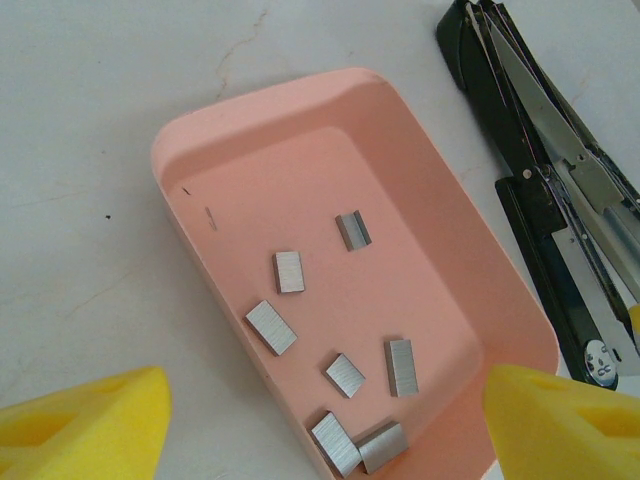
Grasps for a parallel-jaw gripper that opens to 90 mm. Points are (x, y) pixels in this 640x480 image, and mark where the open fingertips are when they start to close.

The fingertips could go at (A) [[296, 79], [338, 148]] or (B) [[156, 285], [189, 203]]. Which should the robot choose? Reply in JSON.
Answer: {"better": "A", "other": "slips"}

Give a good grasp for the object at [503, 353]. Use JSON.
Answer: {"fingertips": [[184, 329], [243, 268]]}

